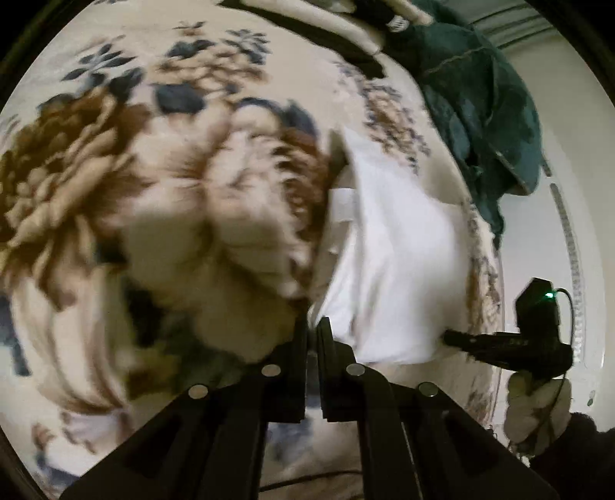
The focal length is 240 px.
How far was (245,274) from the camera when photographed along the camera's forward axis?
135 mm

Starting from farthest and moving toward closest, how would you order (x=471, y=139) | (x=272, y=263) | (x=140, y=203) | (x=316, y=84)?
(x=471, y=139) > (x=316, y=84) > (x=272, y=263) > (x=140, y=203)

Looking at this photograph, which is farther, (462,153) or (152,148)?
(462,153)

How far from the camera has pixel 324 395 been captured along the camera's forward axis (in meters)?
0.070

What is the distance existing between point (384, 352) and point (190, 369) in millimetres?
142

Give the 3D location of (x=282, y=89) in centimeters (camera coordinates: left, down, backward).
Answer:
(2.4, -16.5, -18.3)

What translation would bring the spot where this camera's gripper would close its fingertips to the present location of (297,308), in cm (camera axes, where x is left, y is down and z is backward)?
(0.6, -0.2, -2.1)

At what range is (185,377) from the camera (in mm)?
102

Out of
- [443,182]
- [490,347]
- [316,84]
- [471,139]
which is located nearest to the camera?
[490,347]

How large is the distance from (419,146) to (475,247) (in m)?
0.256

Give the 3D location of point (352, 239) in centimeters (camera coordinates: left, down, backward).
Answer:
(-3.0, -1.3, -15.2)

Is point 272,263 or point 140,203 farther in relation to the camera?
point 272,263

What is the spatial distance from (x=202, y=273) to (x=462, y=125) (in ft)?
2.122

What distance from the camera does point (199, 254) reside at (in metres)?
0.120

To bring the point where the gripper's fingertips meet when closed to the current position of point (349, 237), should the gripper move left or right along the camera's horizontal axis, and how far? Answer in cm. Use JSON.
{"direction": "right", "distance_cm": 2.8}

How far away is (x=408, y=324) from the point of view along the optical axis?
0.191 m

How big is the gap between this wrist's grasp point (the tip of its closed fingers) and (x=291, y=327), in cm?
2.1

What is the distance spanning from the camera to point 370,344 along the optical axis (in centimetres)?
16.0

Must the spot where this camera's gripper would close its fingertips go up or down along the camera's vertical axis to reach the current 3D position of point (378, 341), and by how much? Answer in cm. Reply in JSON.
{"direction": "down", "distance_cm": 2.8}

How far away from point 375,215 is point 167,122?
163mm

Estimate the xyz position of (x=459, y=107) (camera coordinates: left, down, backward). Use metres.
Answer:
(-0.389, -0.389, -0.409)

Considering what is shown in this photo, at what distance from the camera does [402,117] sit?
327 millimetres

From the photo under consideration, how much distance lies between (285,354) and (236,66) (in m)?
0.234

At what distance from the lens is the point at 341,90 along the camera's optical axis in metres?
0.243

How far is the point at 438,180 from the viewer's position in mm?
354

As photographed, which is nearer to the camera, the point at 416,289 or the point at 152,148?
the point at 152,148

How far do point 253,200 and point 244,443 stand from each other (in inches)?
5.27
